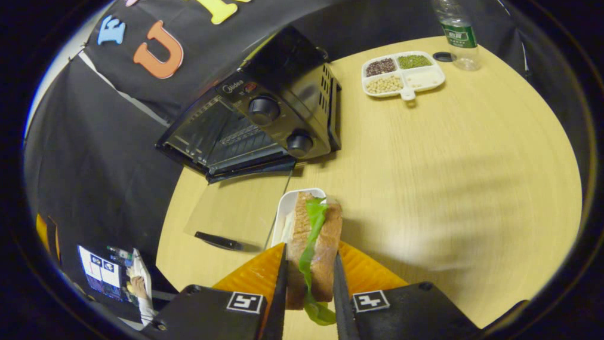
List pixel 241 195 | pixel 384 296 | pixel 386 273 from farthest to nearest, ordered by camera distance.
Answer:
pixel 241 195 > pixel 386 273 > pixel 384 296

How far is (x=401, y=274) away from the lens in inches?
5.73

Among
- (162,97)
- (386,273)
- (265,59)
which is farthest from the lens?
(162,97)

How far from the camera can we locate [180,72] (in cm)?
55.7

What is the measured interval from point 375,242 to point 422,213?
0.061 metres

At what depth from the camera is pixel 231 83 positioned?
165mm

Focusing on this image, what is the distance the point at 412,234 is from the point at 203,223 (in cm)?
43.9

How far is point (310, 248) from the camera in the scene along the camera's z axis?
118 millimetres

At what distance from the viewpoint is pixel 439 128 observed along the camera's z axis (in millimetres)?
190

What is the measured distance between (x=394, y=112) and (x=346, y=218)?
0.180 meters

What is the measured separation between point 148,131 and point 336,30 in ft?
3.357

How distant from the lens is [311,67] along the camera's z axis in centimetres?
26.0

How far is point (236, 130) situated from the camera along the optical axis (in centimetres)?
43.9

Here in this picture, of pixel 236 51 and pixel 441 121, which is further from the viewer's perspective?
pixel 236 51

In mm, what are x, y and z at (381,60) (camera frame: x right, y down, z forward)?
(152, -240, 293)

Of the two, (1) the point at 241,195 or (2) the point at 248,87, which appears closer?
(2) the point at 248,87

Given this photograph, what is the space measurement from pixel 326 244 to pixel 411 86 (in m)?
0.274

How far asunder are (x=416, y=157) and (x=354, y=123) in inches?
4.68

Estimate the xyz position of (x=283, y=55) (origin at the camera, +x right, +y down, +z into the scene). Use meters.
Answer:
(-0.025, -0.165, 0.204)

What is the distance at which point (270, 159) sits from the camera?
31.6 cm

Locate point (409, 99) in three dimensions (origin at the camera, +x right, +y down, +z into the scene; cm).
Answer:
(15.2, -11.3, 22.4)

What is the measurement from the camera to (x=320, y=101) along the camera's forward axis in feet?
0.822

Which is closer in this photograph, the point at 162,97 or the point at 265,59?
the point at 265,59
